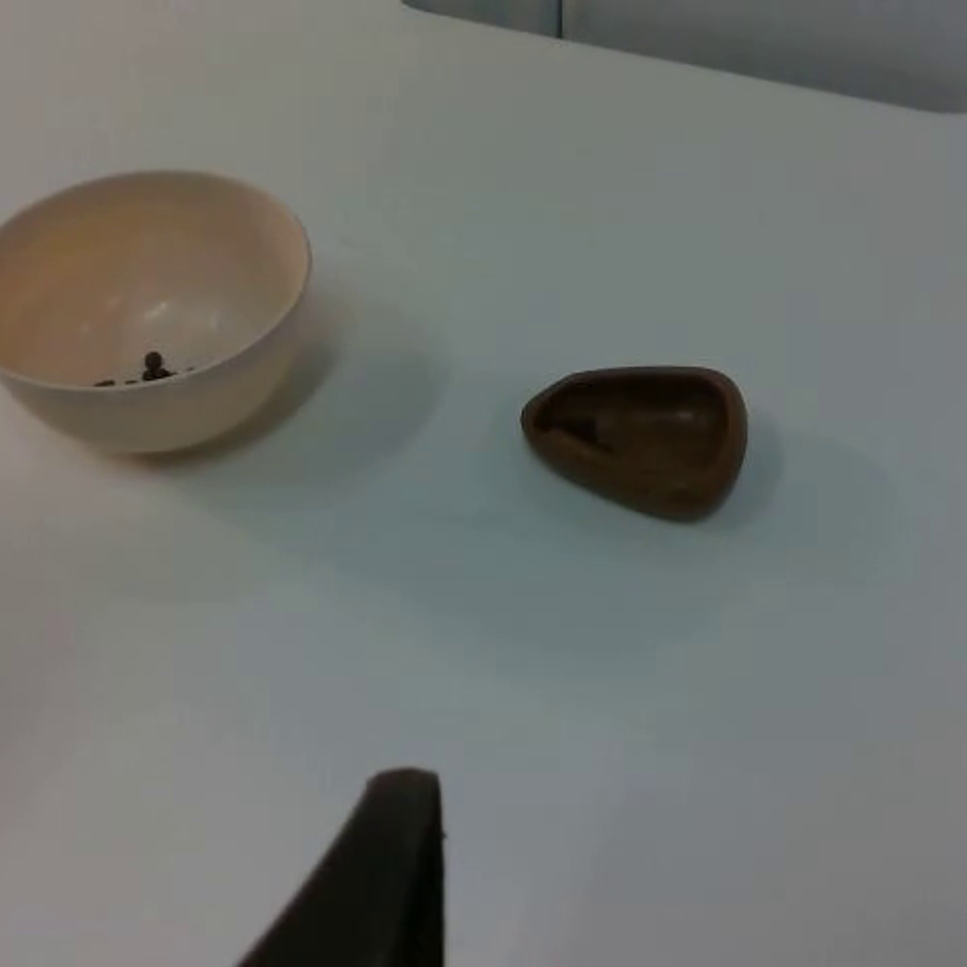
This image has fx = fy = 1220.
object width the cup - 89 millimeters
